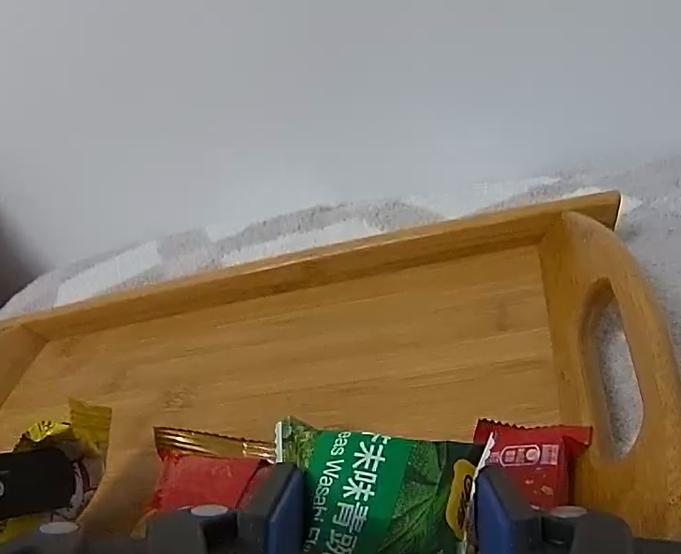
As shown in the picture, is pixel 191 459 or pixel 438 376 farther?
pixel 438 376

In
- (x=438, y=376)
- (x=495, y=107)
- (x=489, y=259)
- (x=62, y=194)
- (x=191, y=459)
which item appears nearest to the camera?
(x=191, y=459)

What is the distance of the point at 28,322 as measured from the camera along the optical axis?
16.00 inches

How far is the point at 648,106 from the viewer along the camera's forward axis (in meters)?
0.438

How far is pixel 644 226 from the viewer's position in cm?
33.4

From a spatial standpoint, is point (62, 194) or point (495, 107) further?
point (62, 194)

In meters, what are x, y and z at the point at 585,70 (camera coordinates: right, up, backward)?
(0.162, 0.141, -0.436)

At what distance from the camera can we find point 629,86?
43.4 centimetres

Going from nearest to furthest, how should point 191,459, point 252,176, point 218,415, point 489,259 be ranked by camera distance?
point 191,459 < point 218,415 < point 489,259 < point 252,176

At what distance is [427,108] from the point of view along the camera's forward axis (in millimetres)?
479

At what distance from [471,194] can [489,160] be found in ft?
0.145

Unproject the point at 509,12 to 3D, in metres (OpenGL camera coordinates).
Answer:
(0.109, 0.175, -0.428)

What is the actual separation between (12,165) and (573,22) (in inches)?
19.13

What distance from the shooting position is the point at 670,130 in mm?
443

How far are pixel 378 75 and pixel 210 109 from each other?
13.2 centimetres

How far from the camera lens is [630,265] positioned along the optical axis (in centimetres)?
22.9

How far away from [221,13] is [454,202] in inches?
8.43

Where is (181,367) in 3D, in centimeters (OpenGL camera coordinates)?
(-7.7, -4.3, -33.2)

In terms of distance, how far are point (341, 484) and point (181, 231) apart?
469mm

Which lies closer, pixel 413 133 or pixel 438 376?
pixel 438 376

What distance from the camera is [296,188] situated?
537 mm

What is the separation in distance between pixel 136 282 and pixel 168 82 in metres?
0.155

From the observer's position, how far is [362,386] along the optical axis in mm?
275
